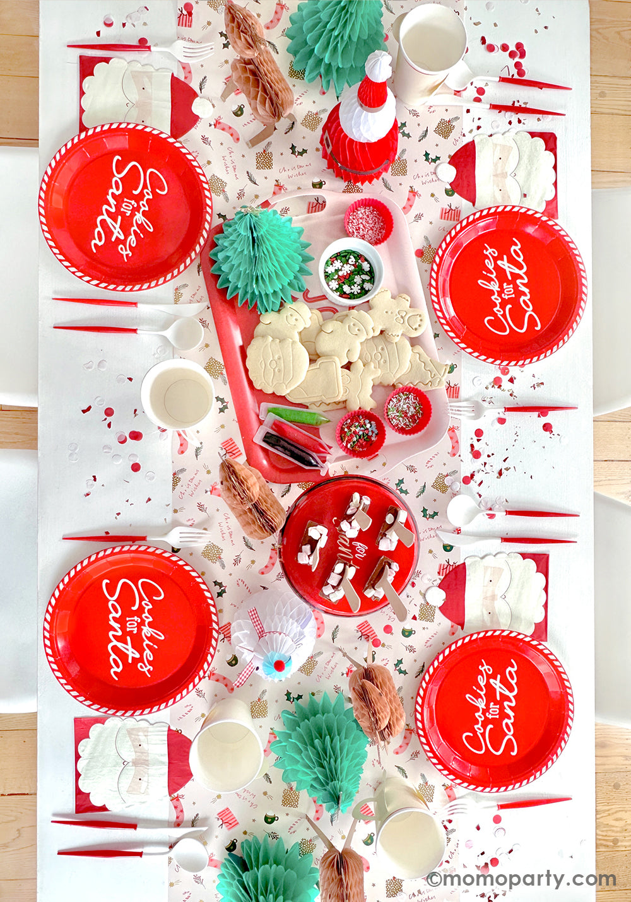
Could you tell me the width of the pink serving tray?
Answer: Approximately 28.8 cm.
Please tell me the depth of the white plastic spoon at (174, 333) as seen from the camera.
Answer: Maybe 107.6 cm.
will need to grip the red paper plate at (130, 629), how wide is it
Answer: 22.6 cm or so.
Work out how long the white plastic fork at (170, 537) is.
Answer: My estimate is 19.2 cm.
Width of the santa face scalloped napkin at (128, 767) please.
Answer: The santa face scalloped napkin at (128, 767): about 15.2 cm.
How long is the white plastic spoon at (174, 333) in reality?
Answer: Looks like 19.6 cm.
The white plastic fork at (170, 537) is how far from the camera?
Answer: Looks like 106.5 cm.
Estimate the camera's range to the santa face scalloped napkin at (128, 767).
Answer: It's about 105.7 cm away.
